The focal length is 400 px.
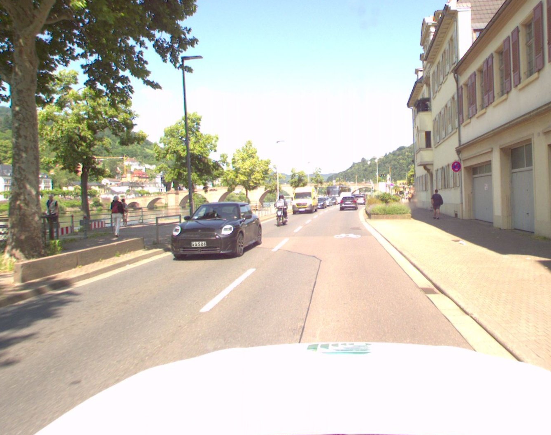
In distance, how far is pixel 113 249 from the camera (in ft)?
35.6

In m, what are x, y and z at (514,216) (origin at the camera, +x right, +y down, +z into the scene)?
(9.14, -0.04, 14.04)

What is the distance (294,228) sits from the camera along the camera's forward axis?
62.3ft

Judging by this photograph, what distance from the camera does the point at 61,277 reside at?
8197 millimetres

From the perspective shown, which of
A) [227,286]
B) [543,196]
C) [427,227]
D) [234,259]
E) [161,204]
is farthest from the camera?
[161,204]

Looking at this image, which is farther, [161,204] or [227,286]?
[161,204]

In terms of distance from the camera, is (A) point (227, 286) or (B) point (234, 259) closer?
(A) point (227, 286)

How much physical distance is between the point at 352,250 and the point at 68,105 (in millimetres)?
17353

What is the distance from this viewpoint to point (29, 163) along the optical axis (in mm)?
10248

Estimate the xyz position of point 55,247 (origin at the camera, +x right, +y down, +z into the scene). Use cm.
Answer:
(-536, 70, 1097)

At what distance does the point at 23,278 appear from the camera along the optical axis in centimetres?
796

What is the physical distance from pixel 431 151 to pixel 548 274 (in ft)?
82.4

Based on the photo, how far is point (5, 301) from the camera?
6808 mm

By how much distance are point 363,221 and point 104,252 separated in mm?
15960

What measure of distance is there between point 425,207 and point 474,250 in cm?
2655

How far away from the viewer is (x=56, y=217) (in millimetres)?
14126

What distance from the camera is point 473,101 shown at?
682 inches

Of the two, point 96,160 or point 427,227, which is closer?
point 427,227

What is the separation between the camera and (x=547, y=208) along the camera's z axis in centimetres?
1070

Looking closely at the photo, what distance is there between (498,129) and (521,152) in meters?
1.21

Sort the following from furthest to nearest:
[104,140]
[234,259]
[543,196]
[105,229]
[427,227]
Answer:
[104,140]
[105,229]
[427,227]
[543,196]
[234,259]

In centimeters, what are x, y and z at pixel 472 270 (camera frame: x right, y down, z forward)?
(371, 99, 710)

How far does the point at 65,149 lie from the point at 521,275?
760 inches
